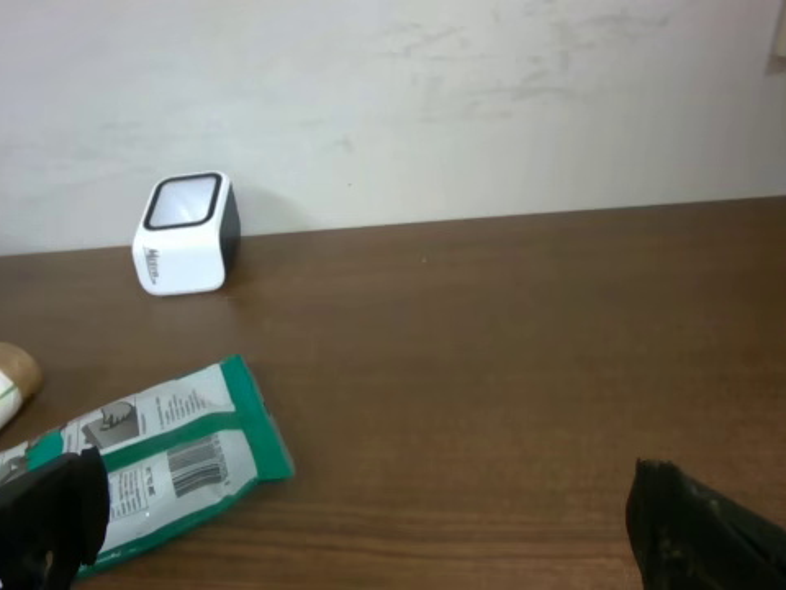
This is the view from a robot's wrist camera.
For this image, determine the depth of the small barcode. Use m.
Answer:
0.311 m
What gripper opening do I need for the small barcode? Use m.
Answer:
0.030 m
